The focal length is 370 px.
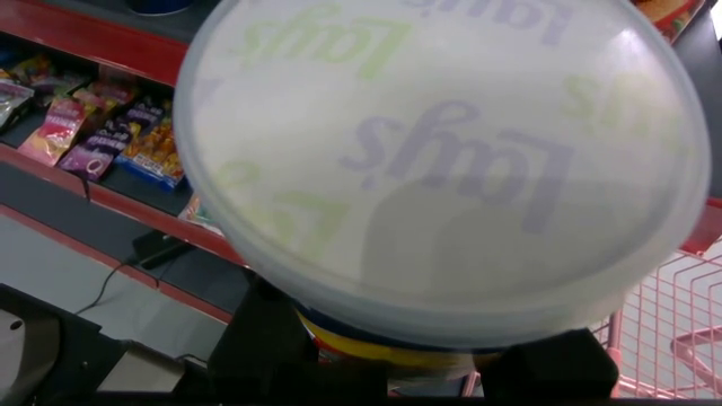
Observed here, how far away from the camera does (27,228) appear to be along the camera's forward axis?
123.7 cm

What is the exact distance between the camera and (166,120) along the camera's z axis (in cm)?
80.6

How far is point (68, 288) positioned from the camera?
3.741 ft

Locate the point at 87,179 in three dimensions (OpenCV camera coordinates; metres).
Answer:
(-0.549, -0.047, 0.750)

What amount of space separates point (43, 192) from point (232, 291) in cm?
75.7

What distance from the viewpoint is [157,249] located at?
107.2cm

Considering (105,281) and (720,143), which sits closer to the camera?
(720,143)

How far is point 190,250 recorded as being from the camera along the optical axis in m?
1.111

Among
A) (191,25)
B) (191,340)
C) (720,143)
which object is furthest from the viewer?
(191,340)

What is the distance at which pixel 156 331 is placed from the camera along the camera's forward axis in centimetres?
107.5

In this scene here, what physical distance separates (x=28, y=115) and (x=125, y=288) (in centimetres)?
54.3

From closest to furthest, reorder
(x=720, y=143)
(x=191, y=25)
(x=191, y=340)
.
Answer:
(x=720, y=143) → (x=191, y=25) → (x=191, y=340)

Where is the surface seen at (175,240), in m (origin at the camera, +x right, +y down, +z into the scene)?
(-0.534, 0.111, 1.085)

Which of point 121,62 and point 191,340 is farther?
point 191,340

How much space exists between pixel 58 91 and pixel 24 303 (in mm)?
816

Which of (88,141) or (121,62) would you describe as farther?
(88,141)

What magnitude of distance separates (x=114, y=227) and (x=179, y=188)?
58.1 centimetres

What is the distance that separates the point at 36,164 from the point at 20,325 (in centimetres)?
69.0

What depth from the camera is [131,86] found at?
0.899m

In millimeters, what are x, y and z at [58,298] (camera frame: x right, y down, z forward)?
(-914, 291, 1129)

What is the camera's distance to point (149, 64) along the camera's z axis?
33.8 centimetres

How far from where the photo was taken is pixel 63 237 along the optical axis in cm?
115.7

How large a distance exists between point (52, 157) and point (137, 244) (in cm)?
36.7
